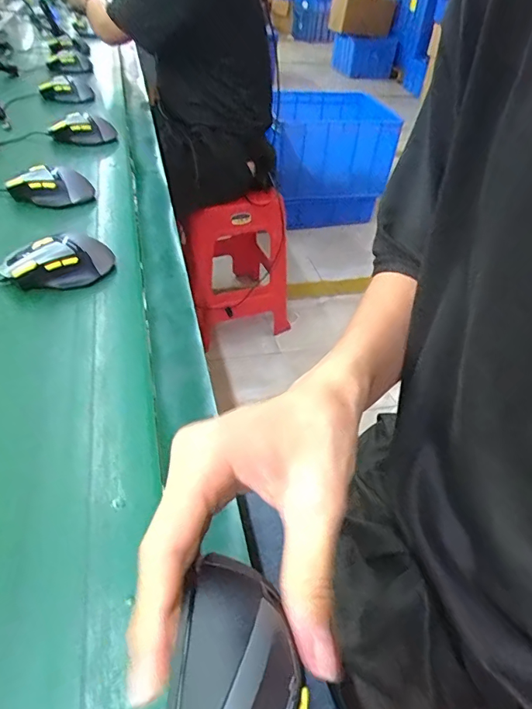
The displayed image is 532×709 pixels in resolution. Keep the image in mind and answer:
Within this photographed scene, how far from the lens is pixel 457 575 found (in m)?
0.267

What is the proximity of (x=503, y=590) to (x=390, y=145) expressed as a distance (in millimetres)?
2209

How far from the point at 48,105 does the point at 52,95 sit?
43 millimetres

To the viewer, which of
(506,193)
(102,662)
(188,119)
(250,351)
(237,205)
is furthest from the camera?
(250,351)

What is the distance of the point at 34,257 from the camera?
49.7 cm

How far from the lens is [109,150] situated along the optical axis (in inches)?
33.11

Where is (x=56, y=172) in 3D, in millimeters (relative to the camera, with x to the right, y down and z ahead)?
(-291, -253, 651)

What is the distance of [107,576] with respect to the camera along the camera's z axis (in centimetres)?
30.3

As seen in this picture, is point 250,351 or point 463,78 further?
point 250,351

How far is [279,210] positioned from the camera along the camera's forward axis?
132.8cm

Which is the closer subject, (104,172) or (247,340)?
(104,172)

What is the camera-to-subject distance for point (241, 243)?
1707 millimetres

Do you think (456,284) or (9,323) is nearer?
(456,284)

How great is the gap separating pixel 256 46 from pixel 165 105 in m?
0.354

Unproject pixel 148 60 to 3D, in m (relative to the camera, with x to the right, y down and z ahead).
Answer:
(-0.357, -0.893, 1.423)

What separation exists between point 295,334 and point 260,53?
84.5 cm

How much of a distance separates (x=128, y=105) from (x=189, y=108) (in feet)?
0.515

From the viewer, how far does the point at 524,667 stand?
0.236m

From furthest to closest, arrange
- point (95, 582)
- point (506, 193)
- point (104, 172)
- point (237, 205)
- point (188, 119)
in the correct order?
point (237, 205)
point (188, 119)
point (104, 172)
point (95, 582)
point (506, 193)

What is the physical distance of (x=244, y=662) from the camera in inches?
5.87

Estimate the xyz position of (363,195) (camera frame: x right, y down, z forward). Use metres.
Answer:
(0.449, -0.732, 2.164)

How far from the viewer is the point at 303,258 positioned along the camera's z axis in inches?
83.62
